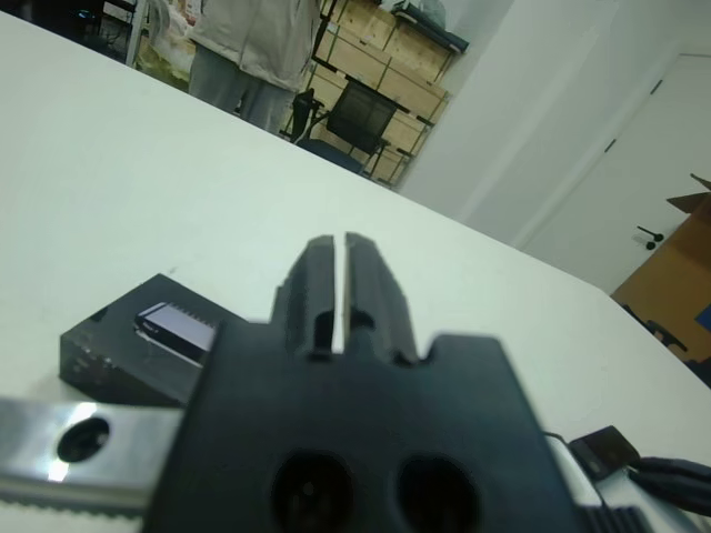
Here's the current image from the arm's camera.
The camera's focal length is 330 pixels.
**Question:** ok so the lid at (132,345) and the spot at pixel (472,253), which one is further away from the camera in this shot
Reply in plain English.
**Answer:** When the lid at (132,345) and the spot at pixel (472,253) are compared by camera distance, the farther is the spot at pixel (472,253).

**Question:** I want the depth gap: how far behind the spot at pixel (44,313) is the spot at pixel (499,267)? No need to be exact. Reply in plain English.
**Answer:** Measured from the camera, the spot at pixel (499,267) sits behind the spot at pixel (44,313) by 39 cm.

**Question:** What is the distance between the camera and the spot at pixel (630,39)? No need to be exact. Reply in plain English.
**Answer:** From where the picture was taken, the spot at pixel (630,39) is about 170 cm away.

**Question:** Is the spot at pixel (688,90) further back in the scene than the spot at pixel (424,228)? True or false?
**Answer:** True

**Question:** Estimate depth: the spot at pixel (507,132). No need to be exact. Reply in plain English.
**Answer:** Seen from the camera, the spot at pixel (507,132) lies at a depth of 195 cm.

**Question:** Kindly provide the distance between the spot at pixel (44,313) and the lid at (132,345). No need to be exact. Reply in plain English.
**Answer:** The spot at pixel (44,313) and the lid at (132,345) are 6 cm apart.

**Question:** How much distance lies between the spot at pixel (688,90) and the spot at pixel (424,228), point to point? No need to be exact. Reply in plain English.
**Answer:** The real-world distance between the spot at pixel (688,90) and the spot at pixel (424,228) is approximately 217 cm.

